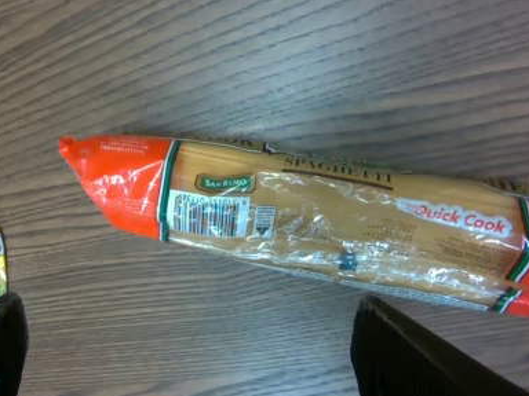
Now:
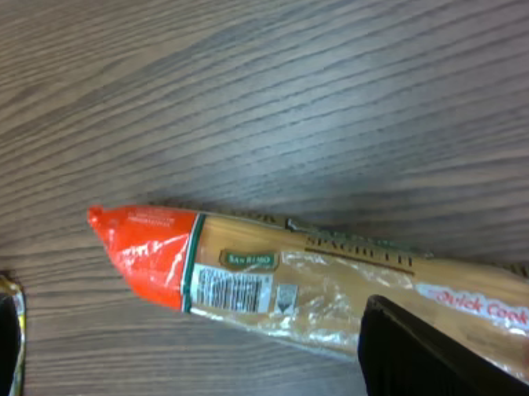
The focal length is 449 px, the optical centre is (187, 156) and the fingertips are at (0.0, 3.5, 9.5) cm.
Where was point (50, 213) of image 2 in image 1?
[24, 152]
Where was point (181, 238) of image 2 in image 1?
[155, 165]
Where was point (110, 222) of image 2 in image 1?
[82, 151]
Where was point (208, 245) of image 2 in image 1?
[184, 170]
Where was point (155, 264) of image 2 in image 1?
[129, 192]
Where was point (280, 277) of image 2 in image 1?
[257, 199]
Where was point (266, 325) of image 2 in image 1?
[245, 249]
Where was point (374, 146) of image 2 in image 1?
[354, 66]
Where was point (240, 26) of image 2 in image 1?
out of view
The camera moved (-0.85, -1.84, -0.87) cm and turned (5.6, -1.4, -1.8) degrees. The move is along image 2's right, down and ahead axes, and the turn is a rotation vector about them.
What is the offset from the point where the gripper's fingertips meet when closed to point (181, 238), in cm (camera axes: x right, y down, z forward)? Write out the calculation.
Match in image 1: (155, 165)
Lens distortion: small
Corrected for the turn = (155, 165) rotated by (-5.6, 1.4, 1.8) degrees = (165, 208)
Disparity in y = 208 - 238 = -30 px
Pixels from centre = 208 - 156 = 52 px
Depth = (focal length * move down - pixels from centre * move ahead) / disparity = (449 * (-1.84) - 52 * (-0.87)) / (-30) = (-826.16 - (-45.24)) / (-30) = -780.92 / (-30) = 26.0 cm
Right of the camera = (x - centre x) * depth / focal length = (181 - 187) * 26.0 / 449 = -0.3 cm
Down from the camera = (y - centre y) * depth / focal length = (238 - 156) * 26.0 / 449 = 4.7 cm
Offset = (right, down, depth) - fingertips = (-0.3, 4.7, 26.0) - (0.0, 3.5, 9.5) = (-0.3, 1.2, 16.5) cm
Between the fingers? no
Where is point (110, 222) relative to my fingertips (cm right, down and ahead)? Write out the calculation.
Match in image 1: (82, 151)
Lens distortion: small
Corrected for the turn = (82, 151) rotated by (-5.6, 1.4, 1.8) degrees = (93, 192)
Disparity in y = 192 - 222 = -30 px
Pixels from centre = 192 - 156 = 36 px
Depth = (focal length * move down - pixels from centre * move ahead) / disparity = (449 * (-1.84) - 36 * (-0.87)) / (-30) = (-826.16 - (-31.32)) / (-30) = -794.84 / (-30) = 26.5 cm
Right of the camera = (x - centre x) * depth / focal length = (110 - 187) * 26.5 / 449 = -4.5 cm
Down from the camera = (y - centre y) * depth / focal length = (222 - 156) * 26.5 / 449 = 3.9 cm
Offset = (right, down, depth) - fingertips = (-4.5, 3.9, 26.5) - (0.0, 3.5, 9.5) = (-4.5, 0.4, 17.0) cm
Between the fingers? no
